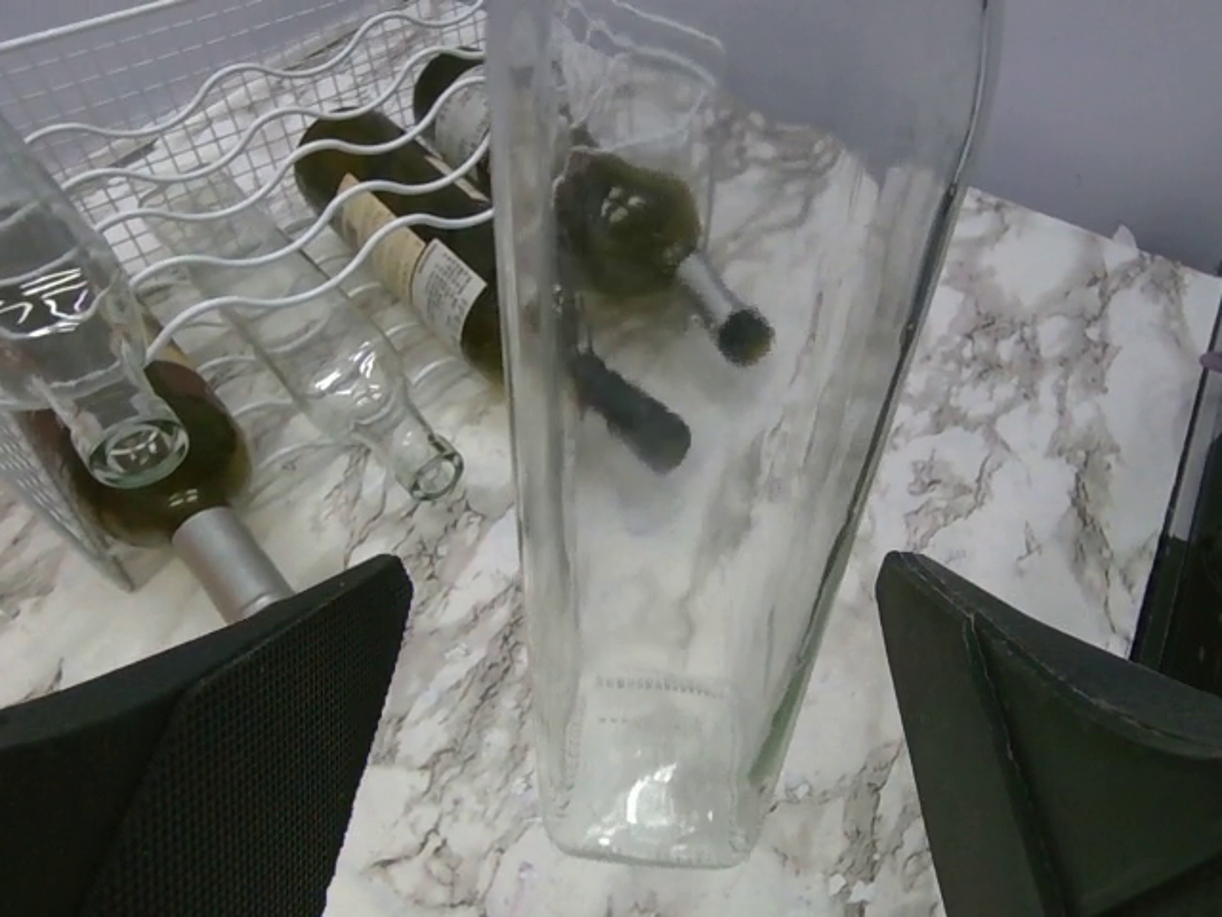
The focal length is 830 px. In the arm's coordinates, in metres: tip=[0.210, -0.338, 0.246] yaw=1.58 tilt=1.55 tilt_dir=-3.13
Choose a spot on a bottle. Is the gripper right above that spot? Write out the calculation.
Bottle: at (434, 262)
Where the gripper would land: (625, 880)
Offset right in the image ≈ -0.109 m
Offset up in the image ≈ 0.273 m
Image right, in the arm's axes = (cos(yaw), sin(yaw)) = (cos(1.58), sin(1.58)) = (-0.009, 1.000)
Image up, in the arm's axes = (-sin(yaw), cos(yaw)) = (-1.000, -0.009)
Move = offset right × image right + offset up × image up = -0.109 × (-0.009, 1.000) + 0.273 × (-1.000, -0.009) = (-0.272, -0.111) m
New position = tip + move = (0.210, -0.338) + (-0.272, -0.111) = (-0.062, -0.449) m
Length of the move = √((-0.272)² + (-0.111)²) = 0.294 m
Lined up (within 0.02 m)? 0.294 ≥ 0.02, so no
